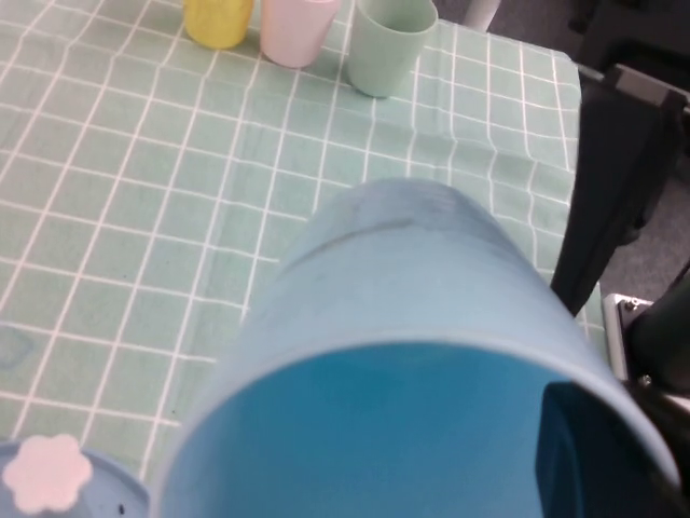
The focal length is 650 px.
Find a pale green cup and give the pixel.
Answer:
(392, 44)

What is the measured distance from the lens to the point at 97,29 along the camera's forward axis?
612mm

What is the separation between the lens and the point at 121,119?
556 mm

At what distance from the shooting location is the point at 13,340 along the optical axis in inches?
16.76

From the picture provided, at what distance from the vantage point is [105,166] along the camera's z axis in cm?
52.4

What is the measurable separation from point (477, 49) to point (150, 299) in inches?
19.05

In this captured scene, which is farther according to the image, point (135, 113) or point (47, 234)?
point (135, 113)

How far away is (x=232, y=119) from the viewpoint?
589mm

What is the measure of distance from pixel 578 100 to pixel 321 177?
0.343 meters

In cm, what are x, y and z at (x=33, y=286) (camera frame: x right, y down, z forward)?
(-21.4, 1.4, 45.0)

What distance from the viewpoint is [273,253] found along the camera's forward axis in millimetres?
516

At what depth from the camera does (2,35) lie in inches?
22.79

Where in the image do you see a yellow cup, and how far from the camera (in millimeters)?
(218,21), 604 millimeters

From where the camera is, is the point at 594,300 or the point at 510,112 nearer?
the point at 594,300

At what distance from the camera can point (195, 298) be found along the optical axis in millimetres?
476

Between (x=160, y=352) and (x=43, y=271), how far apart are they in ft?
0.332

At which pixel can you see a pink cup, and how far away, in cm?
[294, 29], 60.7 cm

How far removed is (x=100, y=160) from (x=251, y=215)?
12.7 cm

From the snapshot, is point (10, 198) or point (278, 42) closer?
point (10, 198)

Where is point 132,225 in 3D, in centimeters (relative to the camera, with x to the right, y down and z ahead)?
(-16.3, -3.1, 49.9)
